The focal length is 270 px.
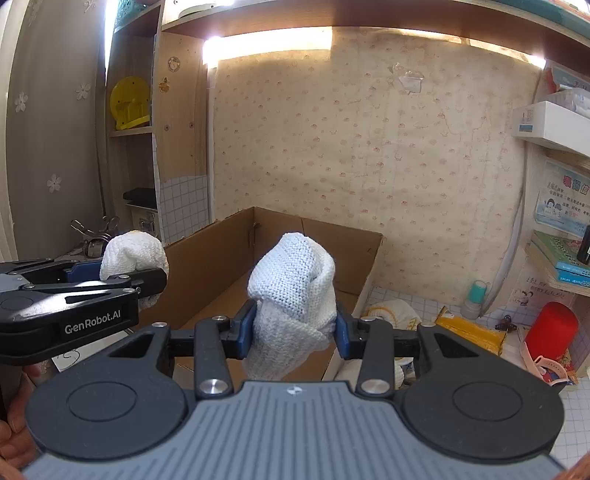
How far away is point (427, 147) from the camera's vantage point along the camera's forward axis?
1.198 ft

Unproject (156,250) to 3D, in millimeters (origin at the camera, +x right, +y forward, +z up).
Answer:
(-105, 187, -7)

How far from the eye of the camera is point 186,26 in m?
0.34

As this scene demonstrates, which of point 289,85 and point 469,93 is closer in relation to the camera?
point 469,93

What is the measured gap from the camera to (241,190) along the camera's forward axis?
0.55 m

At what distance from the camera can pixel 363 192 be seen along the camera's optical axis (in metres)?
0.44

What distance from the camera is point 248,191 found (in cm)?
53.8

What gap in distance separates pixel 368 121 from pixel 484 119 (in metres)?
0.18

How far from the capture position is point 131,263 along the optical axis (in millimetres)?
163

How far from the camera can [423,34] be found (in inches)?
11.45

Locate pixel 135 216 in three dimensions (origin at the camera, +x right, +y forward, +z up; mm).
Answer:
(-388, 583, 58)

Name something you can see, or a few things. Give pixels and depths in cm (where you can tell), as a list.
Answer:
- small green-capped container [476, 295]: 38.5 cm
- red bottle [551, 329]
- yellow packet [468, 331]: 31.3 cm
- box [214, 266]: 40.9 cm

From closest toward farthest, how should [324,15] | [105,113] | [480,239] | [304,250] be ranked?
1. [304,250]
2. [324,15]
3. [480,239]
4. [105,113]

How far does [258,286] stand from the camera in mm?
116

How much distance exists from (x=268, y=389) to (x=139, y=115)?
675 mm

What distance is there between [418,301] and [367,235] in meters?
0.17

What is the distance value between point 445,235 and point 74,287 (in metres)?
0.46

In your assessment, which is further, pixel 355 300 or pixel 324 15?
pixel 355 300
